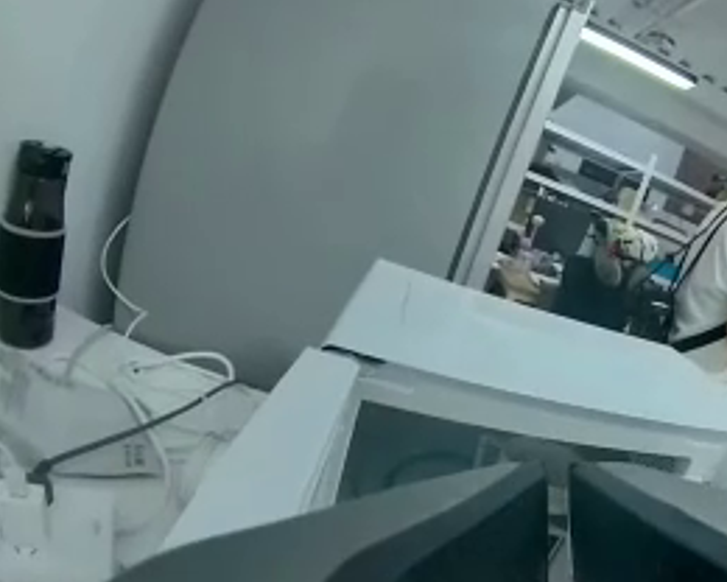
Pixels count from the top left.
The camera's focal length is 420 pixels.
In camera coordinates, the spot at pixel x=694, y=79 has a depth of 80.5 inches.
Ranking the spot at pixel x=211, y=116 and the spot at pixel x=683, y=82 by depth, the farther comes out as the spot at pixel x=683, y=82.
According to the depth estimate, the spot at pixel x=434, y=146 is 24.3 inches from the camera.
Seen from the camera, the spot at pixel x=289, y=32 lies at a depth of 23.2 inches.
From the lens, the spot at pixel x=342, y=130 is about 24.6 inches away.
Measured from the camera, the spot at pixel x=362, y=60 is 23.4 inches away.
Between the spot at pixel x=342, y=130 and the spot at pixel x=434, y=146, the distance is 5.4 inches.
